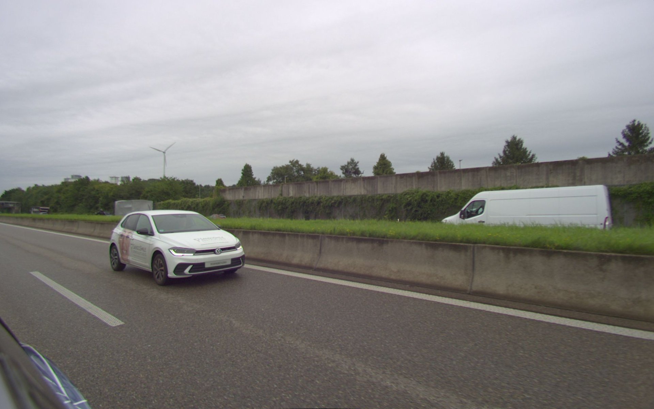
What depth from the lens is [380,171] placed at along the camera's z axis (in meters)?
43.1

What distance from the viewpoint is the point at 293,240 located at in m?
8.67

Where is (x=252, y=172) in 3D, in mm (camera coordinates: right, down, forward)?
(-13414, -5641, 65314)

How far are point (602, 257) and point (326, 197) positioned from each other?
41339 millimetres

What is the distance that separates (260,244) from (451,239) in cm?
528

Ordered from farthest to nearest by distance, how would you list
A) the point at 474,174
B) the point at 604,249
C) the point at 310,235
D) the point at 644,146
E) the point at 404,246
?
the point at 644,146
the point at 474,174
the point at 310,235
the point at 404,246
the point at 604,249

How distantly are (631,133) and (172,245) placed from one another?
4965 centimetres

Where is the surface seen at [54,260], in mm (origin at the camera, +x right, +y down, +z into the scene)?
(-8240, 1705, 10477)

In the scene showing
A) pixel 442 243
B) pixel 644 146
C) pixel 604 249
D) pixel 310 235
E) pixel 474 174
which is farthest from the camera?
pixel 644 146

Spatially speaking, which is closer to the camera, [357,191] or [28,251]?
[28,251]

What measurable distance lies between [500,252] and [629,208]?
9137mm

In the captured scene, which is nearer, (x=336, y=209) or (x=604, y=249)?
(x=604, y=249)

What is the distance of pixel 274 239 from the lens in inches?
361

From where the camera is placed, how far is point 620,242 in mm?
4747

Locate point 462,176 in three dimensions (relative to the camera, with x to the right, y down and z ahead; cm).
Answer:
(1436, -263, 3477)

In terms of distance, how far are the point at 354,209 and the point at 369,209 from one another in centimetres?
278

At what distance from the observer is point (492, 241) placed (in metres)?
5.84

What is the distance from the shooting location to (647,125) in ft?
122

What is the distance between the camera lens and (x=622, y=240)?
478 centimetres

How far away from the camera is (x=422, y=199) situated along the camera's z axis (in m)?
36.3

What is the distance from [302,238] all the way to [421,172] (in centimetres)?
3156

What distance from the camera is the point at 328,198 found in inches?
1786

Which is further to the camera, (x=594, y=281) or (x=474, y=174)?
(x=474, y=174)
